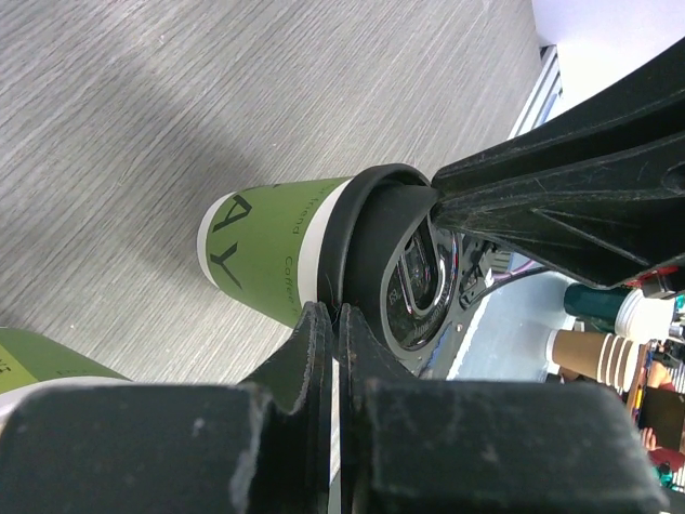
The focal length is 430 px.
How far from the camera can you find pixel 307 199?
0.172 m

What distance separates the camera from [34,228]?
17.3 cm

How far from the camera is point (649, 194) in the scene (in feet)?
0.410

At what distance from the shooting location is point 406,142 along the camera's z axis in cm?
36.6

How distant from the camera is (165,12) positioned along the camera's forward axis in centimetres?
20.1

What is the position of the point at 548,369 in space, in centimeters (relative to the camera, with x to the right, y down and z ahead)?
(39.6, 21.7, 81.3)

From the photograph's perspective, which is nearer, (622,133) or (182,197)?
(622,133)

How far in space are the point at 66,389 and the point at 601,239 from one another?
0.167 metres

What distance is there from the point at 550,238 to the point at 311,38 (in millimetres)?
197

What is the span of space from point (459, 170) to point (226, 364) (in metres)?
0.175

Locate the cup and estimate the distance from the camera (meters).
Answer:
(271, 251), 0.172 meters

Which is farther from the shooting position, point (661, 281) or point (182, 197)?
point (182, 197)

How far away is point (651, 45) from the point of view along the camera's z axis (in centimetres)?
55.5

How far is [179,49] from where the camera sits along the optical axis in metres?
0.208

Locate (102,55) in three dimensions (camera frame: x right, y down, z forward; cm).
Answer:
(-10.5, -8.8, 18.3)

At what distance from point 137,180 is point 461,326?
384mm

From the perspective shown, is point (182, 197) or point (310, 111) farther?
point (310, 111)

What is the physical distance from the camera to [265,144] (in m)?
0.255
